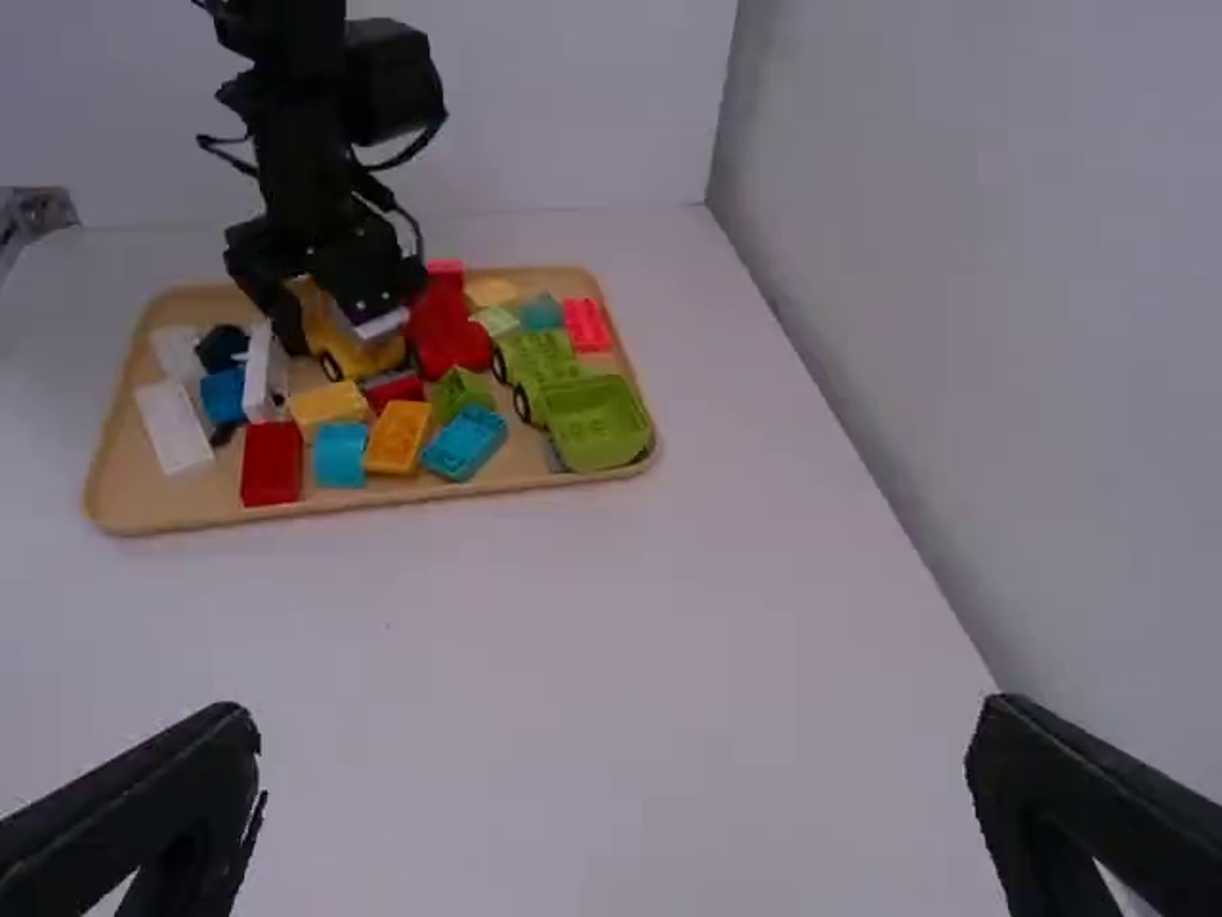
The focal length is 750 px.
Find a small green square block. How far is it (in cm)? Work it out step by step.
Pixel: (461, 390)
Edges: (432, 400), (487, 385)
Size in pixels = √((487 − 432)² + (400 − 385)²) = 57 px
Actual size ≈ 4.2 cm
Distance = focal length × actual size / size in pixels = 750 × 4.2 / 57 = 55.3 cm
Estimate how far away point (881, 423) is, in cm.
57.8
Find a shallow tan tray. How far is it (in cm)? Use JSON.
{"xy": [134, 497], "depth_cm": 47.8}
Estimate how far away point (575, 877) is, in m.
0.352
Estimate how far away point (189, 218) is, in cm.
72.0
